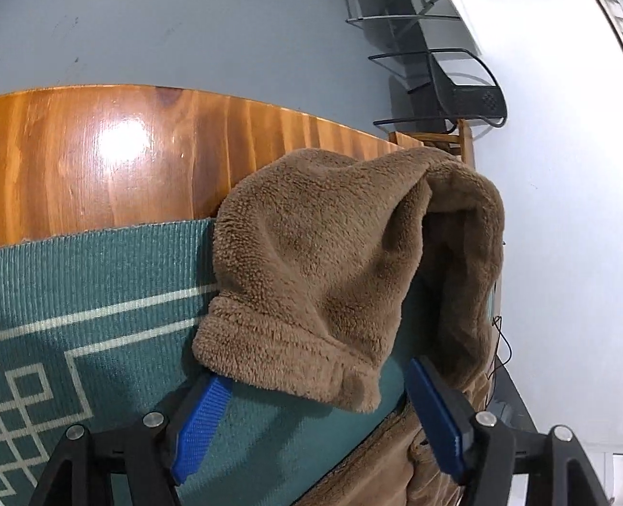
Q1. What's farther from the viewpoint: the glossy wooden table @ (x=86, y=162) or pixel (x=518, y=149)?
A1. Farther: pixel (x=518, y=149)

Q2. Give me the difference in range between pixel (x=518, y=149) and pixel (x=184, y=290), the first being farther. Use cm.
A2. 137.8cm, approximately.

Q3. Please compare the mat @ (x=86, y=301) and pixel (x=460, y=75) and say which is nearer to the camera.
A3. Going with the mat @ (x=86, y=301).

Q4. What's nearer the camera in this picture, pixel (x=189, y=242) or pixel (x=369, y=416)?
A4. Pixel (x=189, y=242) is closer.

